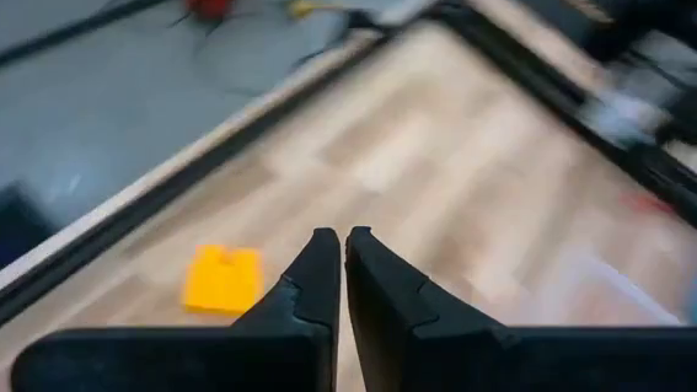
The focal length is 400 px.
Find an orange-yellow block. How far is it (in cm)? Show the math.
Position in the image: (223, 286)
Endpoints: (187, 276), (261, 283)
Size in the image = √((261 − 187)² + (283 − 276)²) = 74 px
Actual size ≈ 6.4 cm
Depth = focal length × actual size ÷ size in the image = 400 × 6.4 ÷ 74 = 34.6 cm
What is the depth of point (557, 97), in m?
0.603
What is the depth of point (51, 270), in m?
0.340
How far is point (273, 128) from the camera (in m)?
0.472
